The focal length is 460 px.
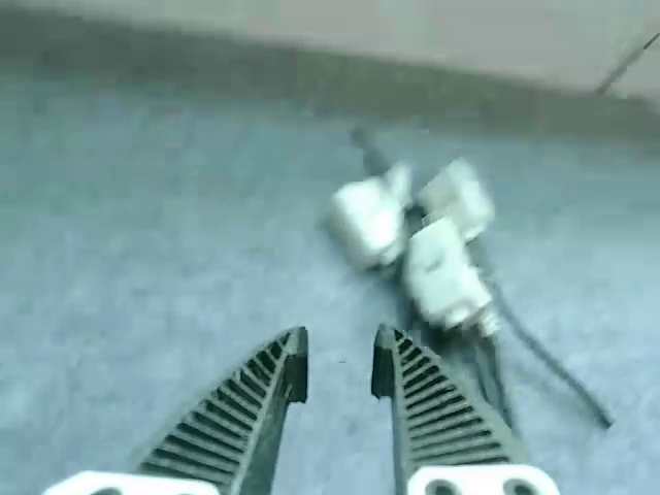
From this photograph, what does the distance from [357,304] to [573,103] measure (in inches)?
14.95

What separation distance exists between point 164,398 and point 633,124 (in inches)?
20.83

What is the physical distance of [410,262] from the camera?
0.273 meters

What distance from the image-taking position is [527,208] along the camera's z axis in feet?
1.190

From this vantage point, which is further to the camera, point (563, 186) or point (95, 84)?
point (563, 186)

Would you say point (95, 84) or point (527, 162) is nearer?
point (95, 84)

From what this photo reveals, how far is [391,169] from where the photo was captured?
0.350 meters

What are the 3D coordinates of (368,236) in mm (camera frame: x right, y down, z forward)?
(16, -7, 275)

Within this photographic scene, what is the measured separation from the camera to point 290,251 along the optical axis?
0.279 meters

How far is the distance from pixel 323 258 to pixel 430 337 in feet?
0.257

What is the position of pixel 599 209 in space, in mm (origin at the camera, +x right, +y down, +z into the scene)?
(213, -32, 385)

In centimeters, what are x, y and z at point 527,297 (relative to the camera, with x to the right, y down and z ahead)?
(12.1, 3.2, 30.4)

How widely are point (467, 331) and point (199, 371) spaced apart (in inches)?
5.94

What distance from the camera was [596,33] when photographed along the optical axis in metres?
0.463

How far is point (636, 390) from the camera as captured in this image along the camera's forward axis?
0.278m

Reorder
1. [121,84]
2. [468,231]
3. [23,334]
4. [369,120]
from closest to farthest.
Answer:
[23,334] → [468,231] → [121,84] → [369,120]

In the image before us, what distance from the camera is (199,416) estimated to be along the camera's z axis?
3.62 inches

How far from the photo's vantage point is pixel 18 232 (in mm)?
244

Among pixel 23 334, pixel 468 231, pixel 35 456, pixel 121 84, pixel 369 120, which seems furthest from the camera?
pixel 369 120

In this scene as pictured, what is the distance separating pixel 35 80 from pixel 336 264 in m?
0.243

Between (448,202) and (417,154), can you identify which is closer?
(448,202)

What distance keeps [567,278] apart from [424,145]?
15.0 centimetres

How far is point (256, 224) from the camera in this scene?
286mm
